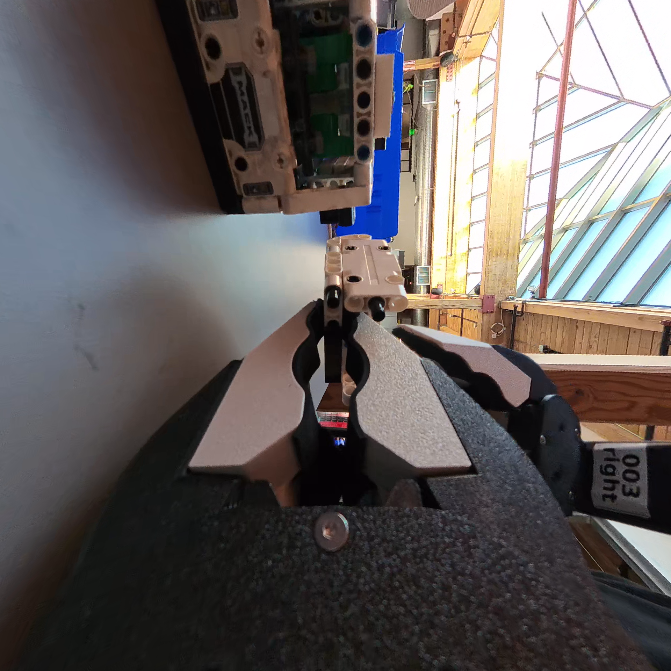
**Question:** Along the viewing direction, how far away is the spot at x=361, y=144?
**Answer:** About 109 millimetres.

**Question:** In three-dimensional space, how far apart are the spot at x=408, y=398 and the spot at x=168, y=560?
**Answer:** About 63 millimetres.

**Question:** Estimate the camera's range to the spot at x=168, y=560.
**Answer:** About 46 millimetres.

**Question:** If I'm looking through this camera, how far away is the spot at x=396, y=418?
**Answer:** About 76 millimetres.

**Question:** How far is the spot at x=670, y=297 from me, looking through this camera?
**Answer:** About 3453 millimetres.

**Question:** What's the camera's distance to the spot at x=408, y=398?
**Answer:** About 82 millimetres.

